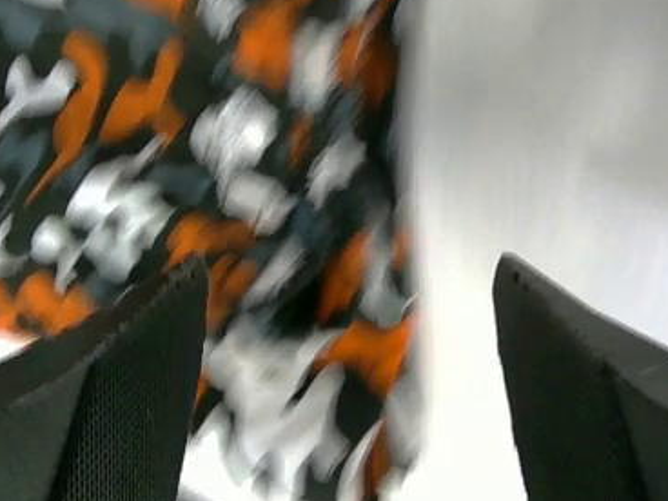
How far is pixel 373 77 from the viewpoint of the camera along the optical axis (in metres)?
0.187

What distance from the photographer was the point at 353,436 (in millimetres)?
226

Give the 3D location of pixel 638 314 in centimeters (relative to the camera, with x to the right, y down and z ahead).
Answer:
(8.0, 1.7, 18.5)

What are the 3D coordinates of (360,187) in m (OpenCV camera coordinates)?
(0.008, -0.018, 0.198)

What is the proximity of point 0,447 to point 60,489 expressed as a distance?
0.015 m

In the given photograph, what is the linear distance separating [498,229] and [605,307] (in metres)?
0.035

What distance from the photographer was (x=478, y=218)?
20.4 cm

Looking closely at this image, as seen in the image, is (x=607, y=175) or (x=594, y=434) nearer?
(x=594, y=434)

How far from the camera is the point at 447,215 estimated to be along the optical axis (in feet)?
0.689

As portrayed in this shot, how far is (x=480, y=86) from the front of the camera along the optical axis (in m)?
0.186

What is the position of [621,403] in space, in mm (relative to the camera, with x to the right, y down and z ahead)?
(33, 17, 81)

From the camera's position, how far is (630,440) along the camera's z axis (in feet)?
0.256

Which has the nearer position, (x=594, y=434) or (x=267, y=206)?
(x=594, y=434)

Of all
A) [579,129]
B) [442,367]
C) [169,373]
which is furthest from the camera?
[442,367]

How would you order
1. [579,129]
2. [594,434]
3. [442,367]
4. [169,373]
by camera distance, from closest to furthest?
[594,434], [169,373], [579,129], [442,367]

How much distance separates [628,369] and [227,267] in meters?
0.145

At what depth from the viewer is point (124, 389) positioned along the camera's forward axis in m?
0.101

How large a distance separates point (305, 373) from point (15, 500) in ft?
0.484

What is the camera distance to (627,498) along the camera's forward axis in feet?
0.262

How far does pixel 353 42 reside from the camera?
17.9 cm

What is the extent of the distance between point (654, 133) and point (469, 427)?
117mm

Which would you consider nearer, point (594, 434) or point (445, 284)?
point (594, 434)

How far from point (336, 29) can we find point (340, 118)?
2.3 cm
